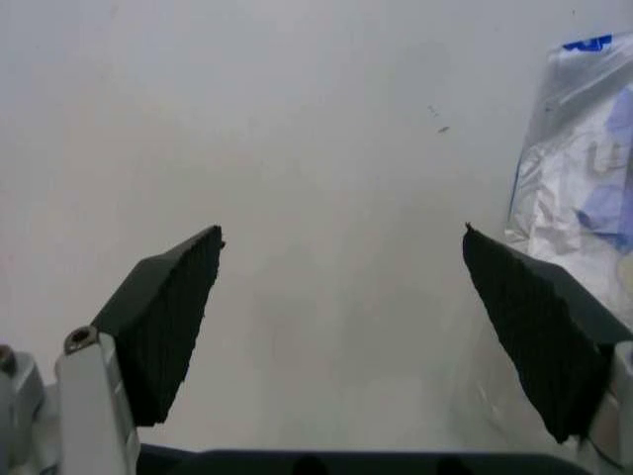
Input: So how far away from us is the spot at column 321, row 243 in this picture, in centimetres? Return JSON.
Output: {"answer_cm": 38.4}
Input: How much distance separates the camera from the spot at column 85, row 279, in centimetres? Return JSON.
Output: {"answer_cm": 39.2}
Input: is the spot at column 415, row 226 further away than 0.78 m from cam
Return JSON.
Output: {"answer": false}
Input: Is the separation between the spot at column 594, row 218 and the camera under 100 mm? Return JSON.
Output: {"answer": false}
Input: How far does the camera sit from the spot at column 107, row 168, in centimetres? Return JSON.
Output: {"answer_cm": 35.9}
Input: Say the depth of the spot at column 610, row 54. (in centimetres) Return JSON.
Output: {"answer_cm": 32.0}
